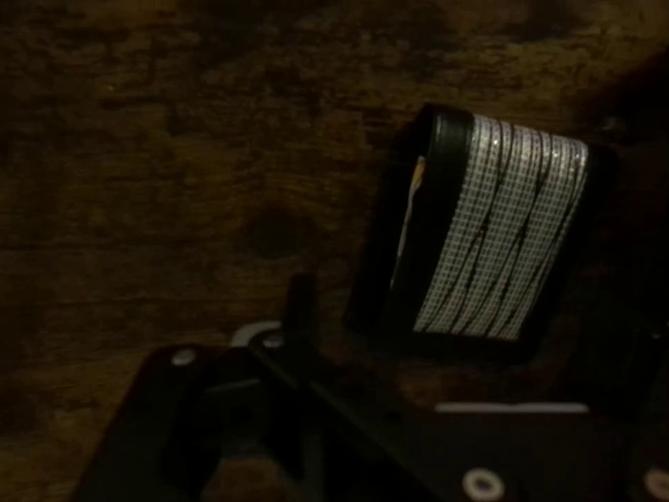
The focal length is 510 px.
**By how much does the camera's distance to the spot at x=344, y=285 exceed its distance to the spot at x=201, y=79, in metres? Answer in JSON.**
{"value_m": 0.039}

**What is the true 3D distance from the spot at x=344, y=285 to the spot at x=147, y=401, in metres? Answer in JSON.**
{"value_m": 0.151}

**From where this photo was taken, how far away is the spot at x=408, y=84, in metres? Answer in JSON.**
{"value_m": 0.212}

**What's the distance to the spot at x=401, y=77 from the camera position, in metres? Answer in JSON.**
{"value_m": 0.210}

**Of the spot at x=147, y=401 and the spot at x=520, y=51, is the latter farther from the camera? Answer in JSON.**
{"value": true}

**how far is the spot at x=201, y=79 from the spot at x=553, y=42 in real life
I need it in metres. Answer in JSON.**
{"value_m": 0.146}

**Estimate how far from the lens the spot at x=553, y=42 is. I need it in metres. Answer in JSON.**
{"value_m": 0.213}

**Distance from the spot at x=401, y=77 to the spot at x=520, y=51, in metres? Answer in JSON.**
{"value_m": 0.052}

